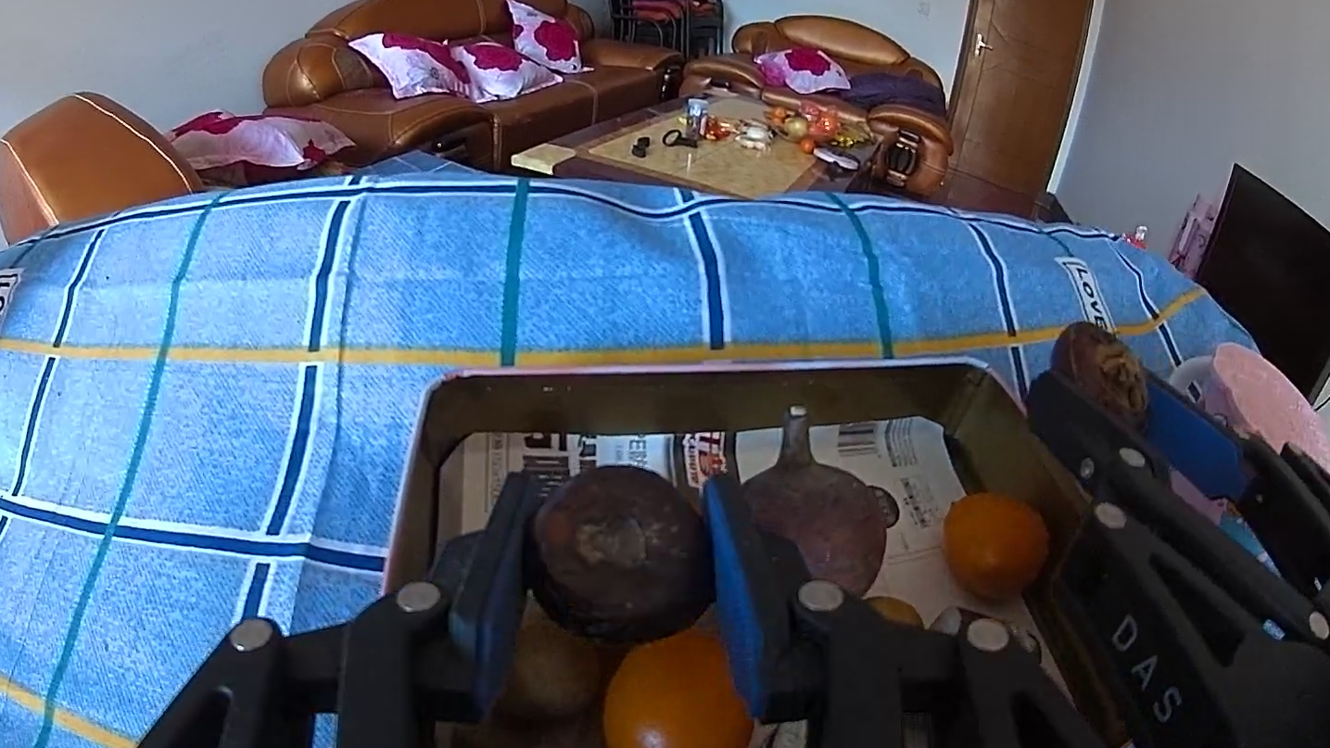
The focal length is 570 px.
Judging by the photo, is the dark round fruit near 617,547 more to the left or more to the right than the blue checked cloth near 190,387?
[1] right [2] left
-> [1]
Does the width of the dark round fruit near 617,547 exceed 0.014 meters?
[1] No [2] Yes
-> [2]
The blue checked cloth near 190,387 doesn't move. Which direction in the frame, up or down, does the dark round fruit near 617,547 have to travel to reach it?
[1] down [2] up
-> [2]
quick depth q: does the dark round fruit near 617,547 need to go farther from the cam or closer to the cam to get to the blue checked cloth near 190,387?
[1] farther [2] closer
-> [1]
